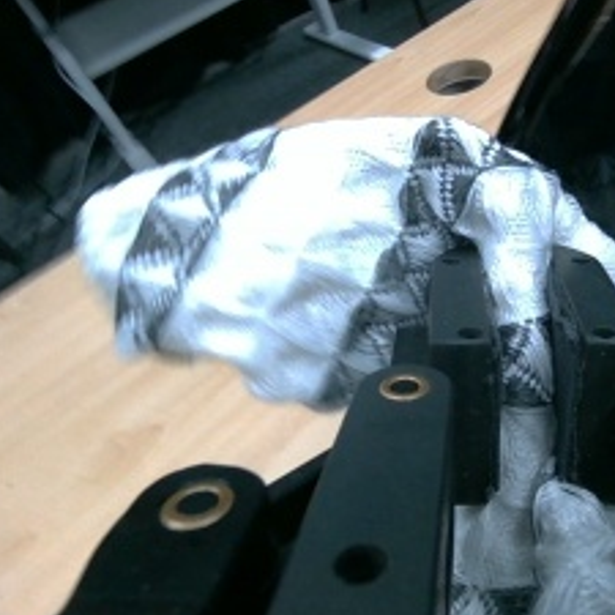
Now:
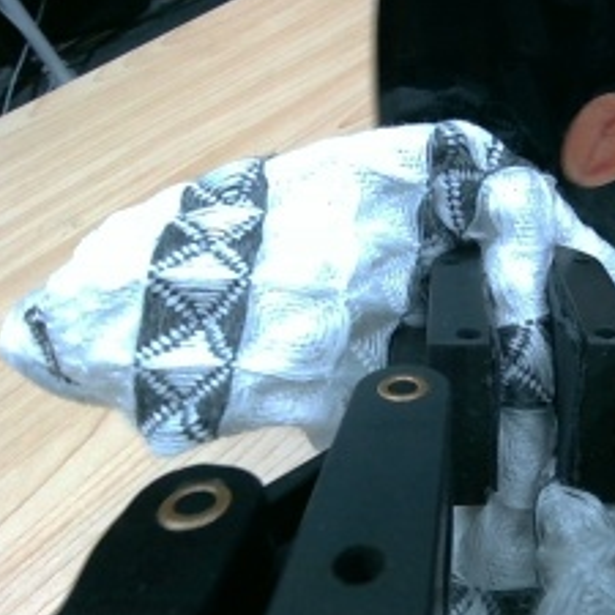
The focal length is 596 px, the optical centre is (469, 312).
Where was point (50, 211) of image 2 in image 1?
hidden
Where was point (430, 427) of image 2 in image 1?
on the gripper
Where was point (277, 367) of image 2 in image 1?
hidden
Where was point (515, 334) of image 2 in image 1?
moved
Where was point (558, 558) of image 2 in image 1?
moved
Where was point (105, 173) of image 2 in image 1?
hidden
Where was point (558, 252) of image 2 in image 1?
on the gripper
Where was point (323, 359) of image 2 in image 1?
hidden
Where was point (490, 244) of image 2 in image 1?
moved
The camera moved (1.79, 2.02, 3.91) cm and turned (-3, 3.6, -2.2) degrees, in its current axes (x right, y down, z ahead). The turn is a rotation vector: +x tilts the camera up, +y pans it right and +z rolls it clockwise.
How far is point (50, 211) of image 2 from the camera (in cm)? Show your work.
Match in image 1: hidden, so can't triangulate
Estimated depth: about 28.6 cm
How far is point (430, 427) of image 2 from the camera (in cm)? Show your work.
Match in image 1: it moves with the camera, so can't triangulate
Estimated depth: about 6.6 cm
